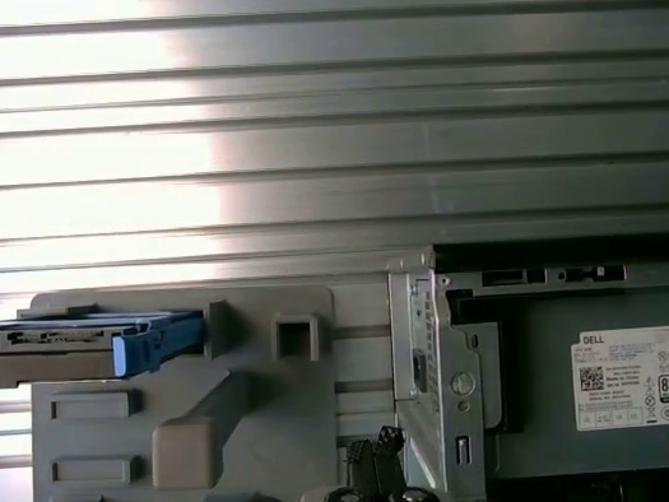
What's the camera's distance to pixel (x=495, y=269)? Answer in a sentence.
Pixel (x=495, y=269) appears at a camera distance of 20.5cm.
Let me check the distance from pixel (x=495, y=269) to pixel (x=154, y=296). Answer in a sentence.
From pixel (x=495, y=269) to pixel (x=154, y=296) it is 25.5cm.
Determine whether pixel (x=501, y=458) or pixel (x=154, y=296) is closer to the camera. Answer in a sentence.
Looking at pixel (x=501, y=458) and pixel (x=154, y=296), what sits nearer the lens is pixel (x=501, y=458).
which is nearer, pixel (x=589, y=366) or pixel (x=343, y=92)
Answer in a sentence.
In this photo, of pixel (x=589, y=366) and pixel (x=343, y=92), the one closer to the camera is pixel (x=589, y=366).
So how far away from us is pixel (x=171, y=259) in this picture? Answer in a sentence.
The distance between the lens and pixel (x=171, y=259) is 37.2cm.
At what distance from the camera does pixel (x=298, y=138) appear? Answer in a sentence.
In camera coordinates, pixel (x=298, y=138) has a depth of 37.7cm.
